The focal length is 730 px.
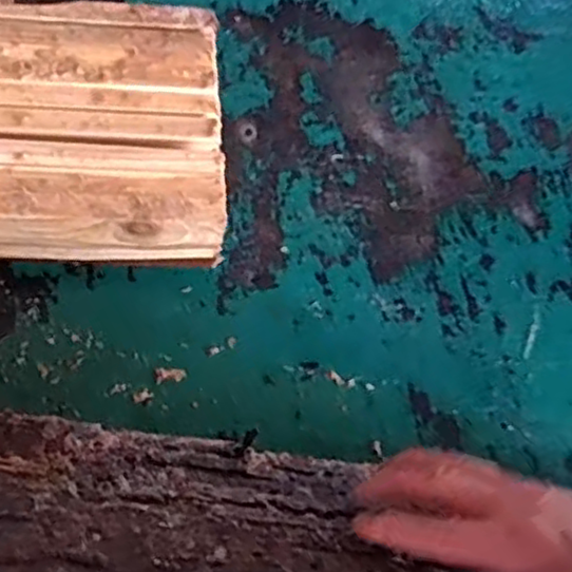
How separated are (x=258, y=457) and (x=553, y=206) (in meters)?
0.359

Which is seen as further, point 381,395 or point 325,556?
point 381,395

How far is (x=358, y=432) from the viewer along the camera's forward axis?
21.69 inches

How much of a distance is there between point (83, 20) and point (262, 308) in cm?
26.2

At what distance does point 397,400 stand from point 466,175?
228mm

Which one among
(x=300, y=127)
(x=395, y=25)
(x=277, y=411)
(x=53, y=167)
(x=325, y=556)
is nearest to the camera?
(x=325, y=556)

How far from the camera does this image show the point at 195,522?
41.0 cm

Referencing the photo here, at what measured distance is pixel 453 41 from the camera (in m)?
0.750

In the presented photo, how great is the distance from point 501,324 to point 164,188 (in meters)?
0.297

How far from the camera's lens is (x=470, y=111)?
2.346 ft

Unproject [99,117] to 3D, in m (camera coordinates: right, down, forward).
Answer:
(-0.133, -0.121, 0.503)

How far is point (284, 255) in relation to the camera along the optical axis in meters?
0.601

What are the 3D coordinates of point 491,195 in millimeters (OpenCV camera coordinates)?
(173, -80, 677)

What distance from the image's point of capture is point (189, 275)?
57.1cm

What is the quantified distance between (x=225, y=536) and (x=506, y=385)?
27.9 centimetres

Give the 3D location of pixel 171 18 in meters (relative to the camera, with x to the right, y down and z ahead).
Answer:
(-0.091, -0.211, 0.560)

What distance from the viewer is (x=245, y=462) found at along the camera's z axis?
492 mm

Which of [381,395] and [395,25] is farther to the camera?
[395,25]

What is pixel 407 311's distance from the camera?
60.5cm

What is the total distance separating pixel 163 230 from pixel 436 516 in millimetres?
240

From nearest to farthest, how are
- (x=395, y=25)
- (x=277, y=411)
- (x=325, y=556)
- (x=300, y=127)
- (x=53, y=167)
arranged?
(x=325, y=556)
(x=53, y=167)
(x=277, y=411)
(x=300, y=127)
(x=395, y=25)

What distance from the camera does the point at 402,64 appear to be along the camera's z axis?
721mm

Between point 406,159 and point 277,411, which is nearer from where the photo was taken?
point 277,411
